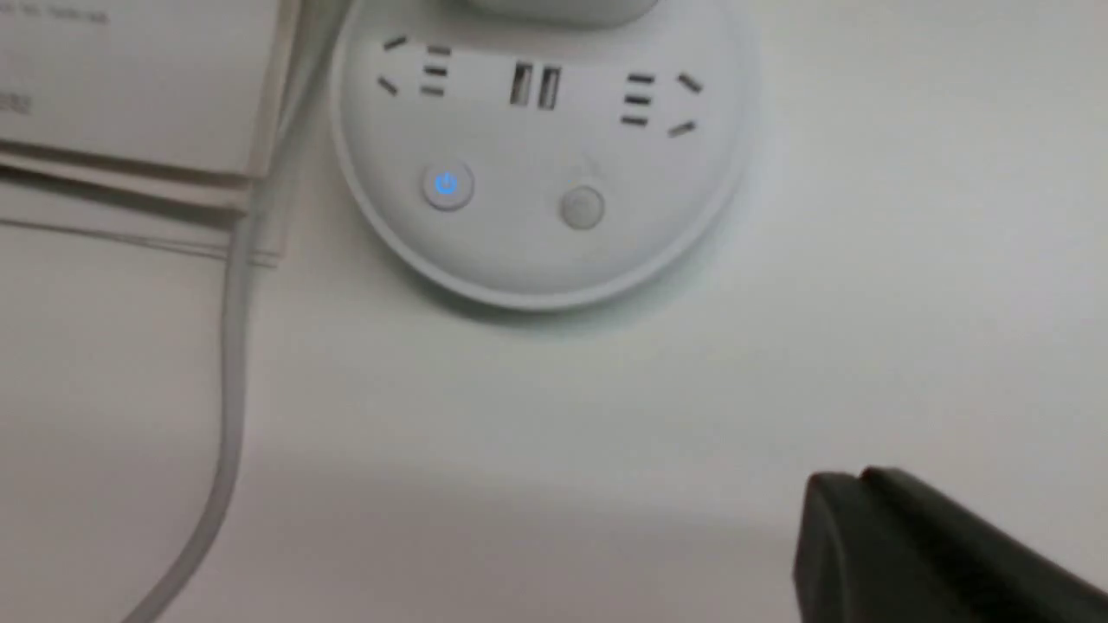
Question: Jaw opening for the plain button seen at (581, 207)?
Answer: 13 mm

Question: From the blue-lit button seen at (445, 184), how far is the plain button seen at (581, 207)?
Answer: 42 mm

